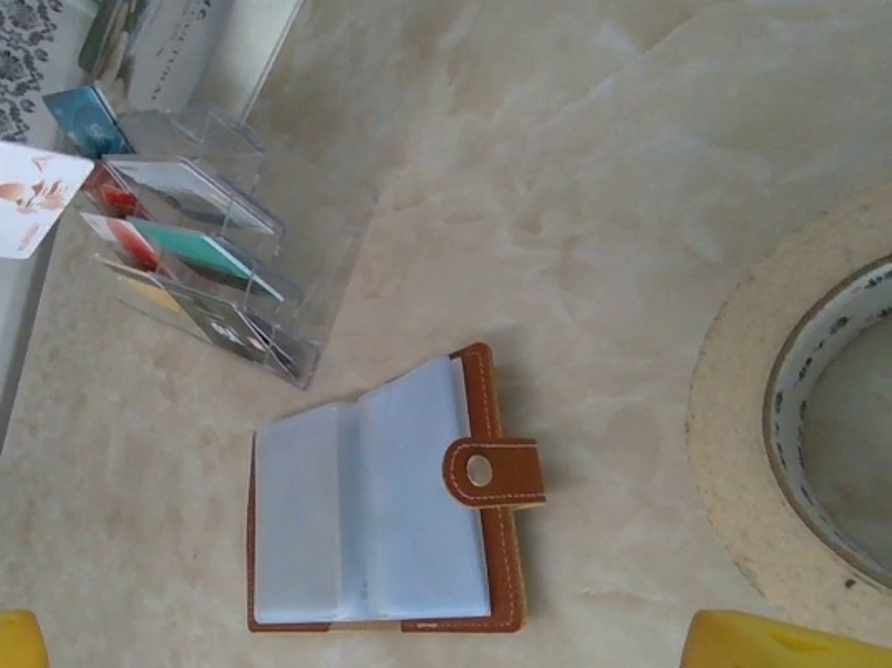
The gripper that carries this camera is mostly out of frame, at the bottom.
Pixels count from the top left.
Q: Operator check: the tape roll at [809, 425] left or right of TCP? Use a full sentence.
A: To reach the tape roll at [809, 425], the hand has to go right.
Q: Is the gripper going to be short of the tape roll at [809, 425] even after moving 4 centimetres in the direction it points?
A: Yes.
